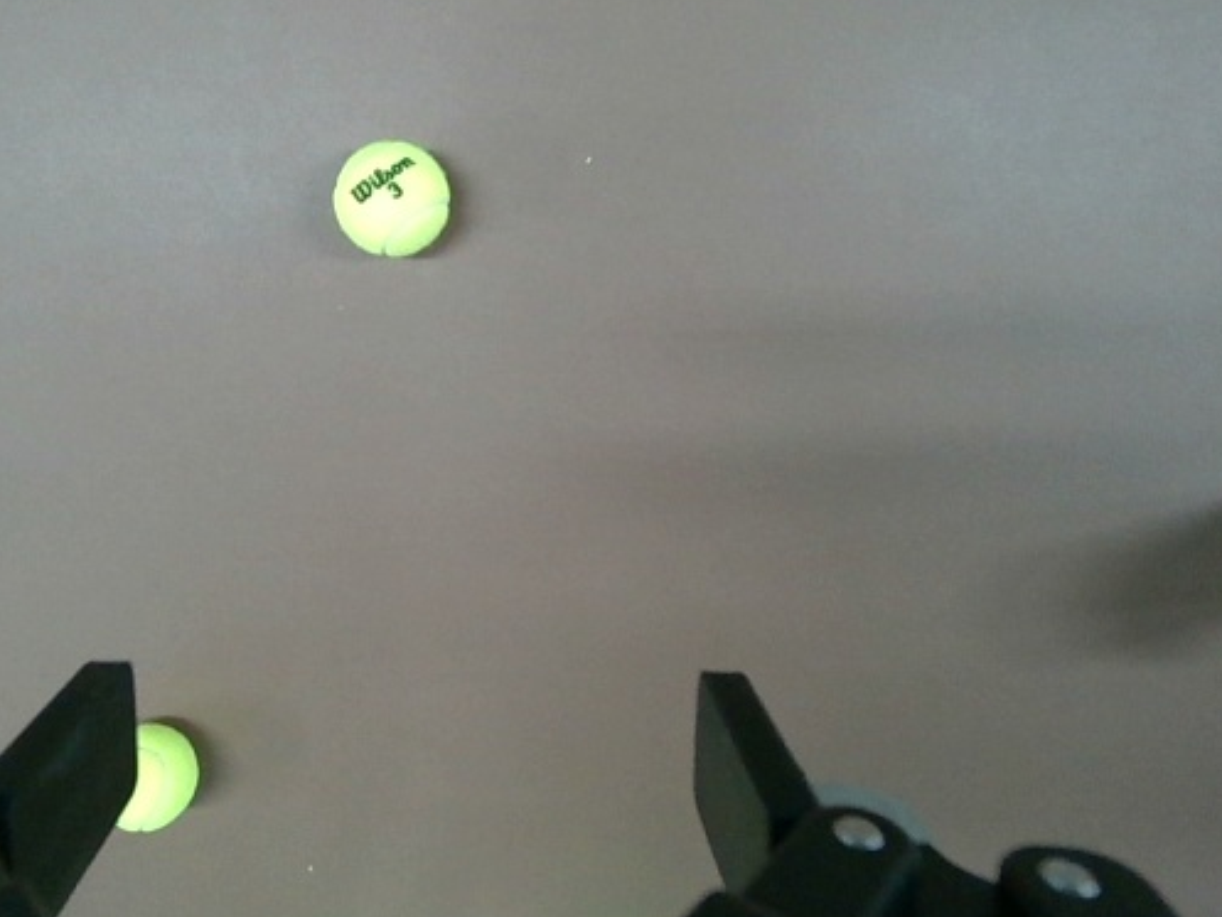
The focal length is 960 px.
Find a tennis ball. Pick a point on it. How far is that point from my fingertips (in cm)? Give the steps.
Where the fingertips would meet: at (417, 724), depth: about 16.4 cm
Tennis ball: at (389, 195), depth: about 54.4 cm
Forward = object depth - fingertip depth = 54.4 - 16.4 = 38.0 cm
Right of the fingertips: about -4.0 cm
Down from the fingertips: about -15.9 cm
Straight-line distance = sqrt(forward^2 + right^2 + down^2) = sqrt(38.0^2 + (-4.0)^2 + (-15.9)^2) = 41.4 cm
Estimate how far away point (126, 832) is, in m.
0.68
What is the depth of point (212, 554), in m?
0.65
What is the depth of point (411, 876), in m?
0.68
